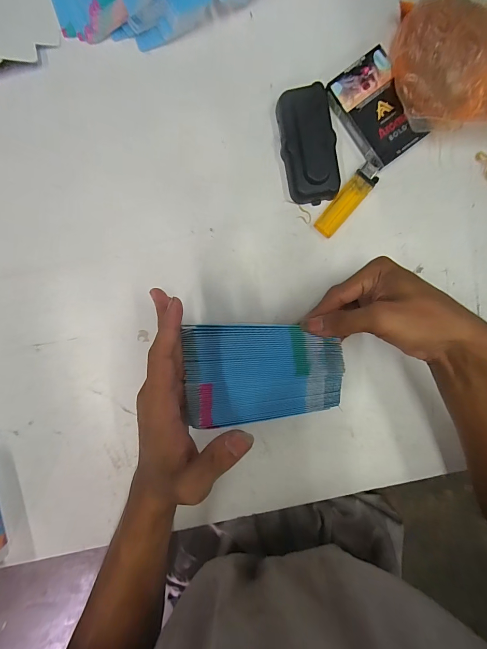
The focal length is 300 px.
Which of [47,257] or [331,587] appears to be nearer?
[331,587]

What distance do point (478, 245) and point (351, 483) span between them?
29.6 cm

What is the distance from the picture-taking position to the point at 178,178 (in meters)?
0.312

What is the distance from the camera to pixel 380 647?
219 millimetres

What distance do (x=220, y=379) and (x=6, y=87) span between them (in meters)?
0.358

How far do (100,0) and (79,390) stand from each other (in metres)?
0.380

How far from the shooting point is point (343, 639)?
0.226 metres

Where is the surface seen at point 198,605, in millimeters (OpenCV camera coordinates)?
(-39, 244, 258)

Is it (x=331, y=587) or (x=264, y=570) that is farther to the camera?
(x=264, y=570)

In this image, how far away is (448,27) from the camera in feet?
0.889

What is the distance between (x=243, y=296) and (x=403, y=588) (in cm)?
30.2

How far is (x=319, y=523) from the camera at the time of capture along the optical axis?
0.363m

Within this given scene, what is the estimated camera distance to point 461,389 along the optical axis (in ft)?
0.801

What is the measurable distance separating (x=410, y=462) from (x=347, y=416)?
0.088 m

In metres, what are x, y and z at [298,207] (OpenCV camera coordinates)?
(0.058, -0.124, 0.317)

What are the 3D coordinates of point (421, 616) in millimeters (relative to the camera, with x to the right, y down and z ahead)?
(140, 230, 235)

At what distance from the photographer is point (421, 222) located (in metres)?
0.315

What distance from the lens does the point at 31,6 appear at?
0.937ft

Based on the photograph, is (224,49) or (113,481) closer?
(224,49)

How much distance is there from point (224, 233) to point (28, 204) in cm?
21.3

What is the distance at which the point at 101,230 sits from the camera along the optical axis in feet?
1.062
